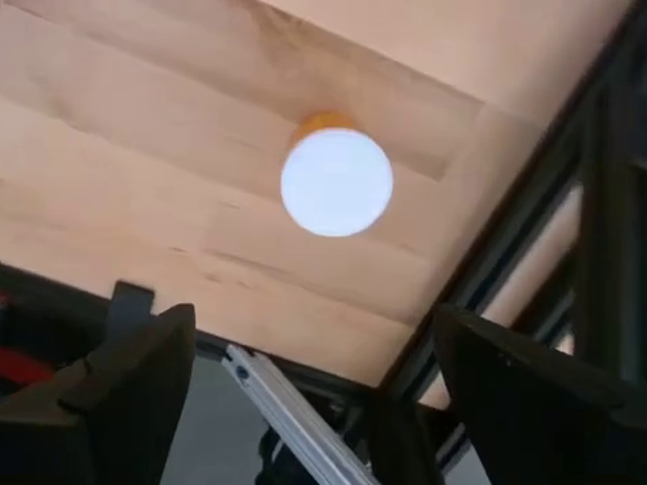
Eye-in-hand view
The large white cap measures 44 millimeters across.
